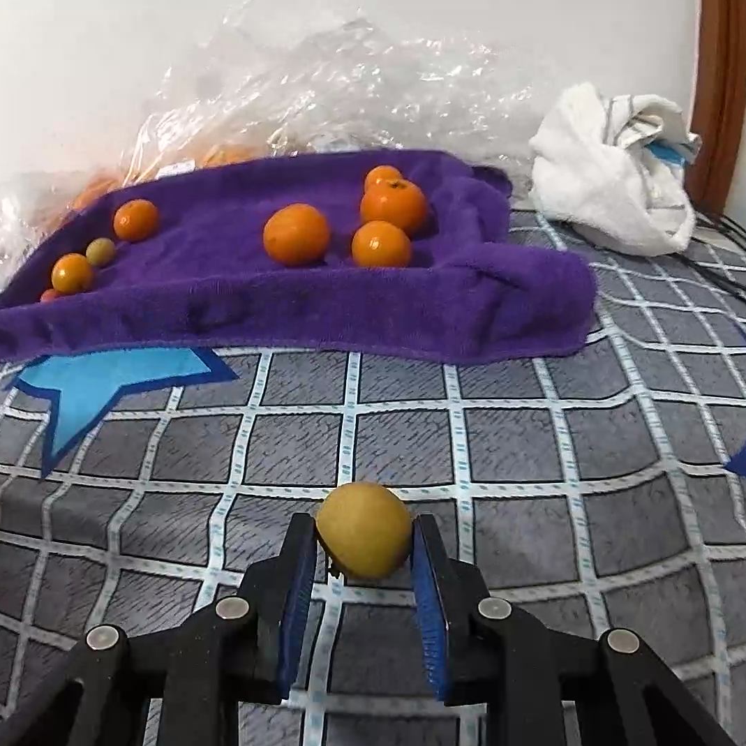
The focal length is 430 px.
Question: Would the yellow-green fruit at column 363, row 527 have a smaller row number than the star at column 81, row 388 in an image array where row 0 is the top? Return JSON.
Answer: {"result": "no"}

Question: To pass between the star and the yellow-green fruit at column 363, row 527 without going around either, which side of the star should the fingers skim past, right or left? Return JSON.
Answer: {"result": "right"}

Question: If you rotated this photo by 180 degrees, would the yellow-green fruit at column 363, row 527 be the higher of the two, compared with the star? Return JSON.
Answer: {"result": "yes"}

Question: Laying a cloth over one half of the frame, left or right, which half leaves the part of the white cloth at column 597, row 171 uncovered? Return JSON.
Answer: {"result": "left"}

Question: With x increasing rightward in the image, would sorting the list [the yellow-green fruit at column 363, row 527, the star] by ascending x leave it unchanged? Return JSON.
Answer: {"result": "no"}

